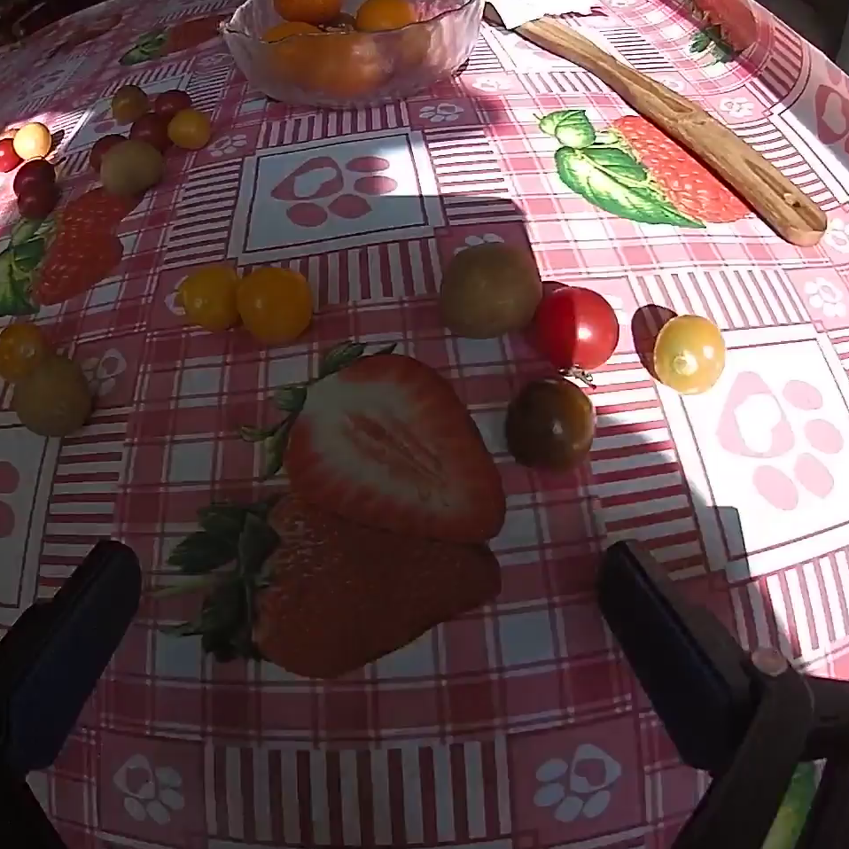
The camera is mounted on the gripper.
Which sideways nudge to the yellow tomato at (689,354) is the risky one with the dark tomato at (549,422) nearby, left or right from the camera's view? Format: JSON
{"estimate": "left"}
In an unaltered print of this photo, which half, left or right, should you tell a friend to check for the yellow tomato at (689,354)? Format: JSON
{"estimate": "right"}
